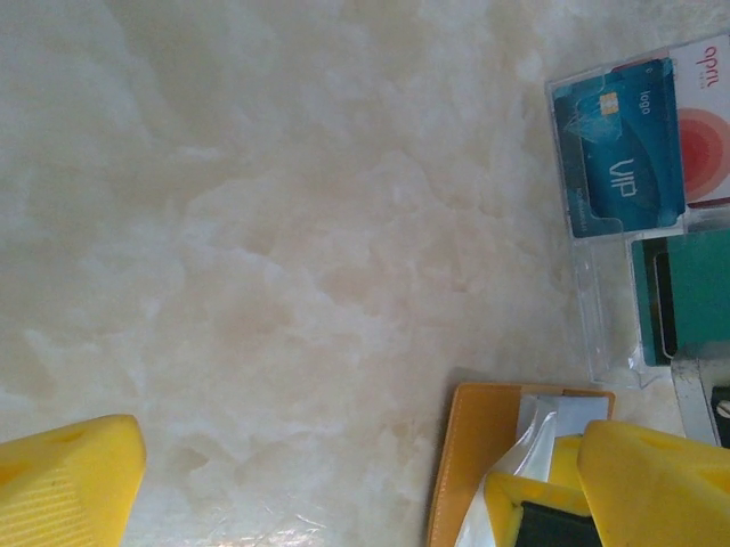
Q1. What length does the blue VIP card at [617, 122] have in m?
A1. 0.090 m

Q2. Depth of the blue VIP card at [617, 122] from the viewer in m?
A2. 0.249 m

